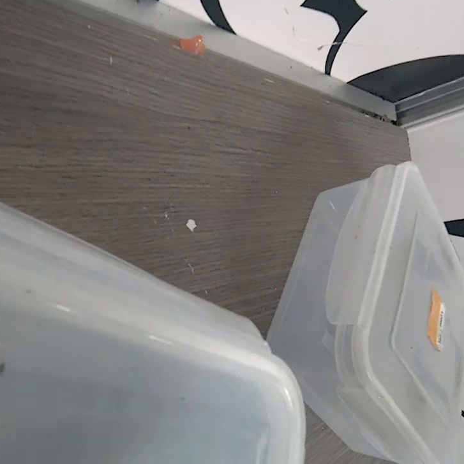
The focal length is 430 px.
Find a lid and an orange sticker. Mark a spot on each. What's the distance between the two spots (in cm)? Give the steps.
Lid: pixel (397, 281), depth ~ 28.3 cm
Orange sticker: pixel (436, 299), depth ~ 32.3 cm
Offset across the image ~ 4.9 cm
Depth offset = 32.3 - 28.3 = 4.0 cm
Distance = sqrt(offset across the image**2 + depth offset**2) = sqrt(4.9**2 + 4.0**2) = 6.3 cm
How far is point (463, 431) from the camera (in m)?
0.576
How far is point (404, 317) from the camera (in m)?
0.284
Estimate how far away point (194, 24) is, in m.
0.311
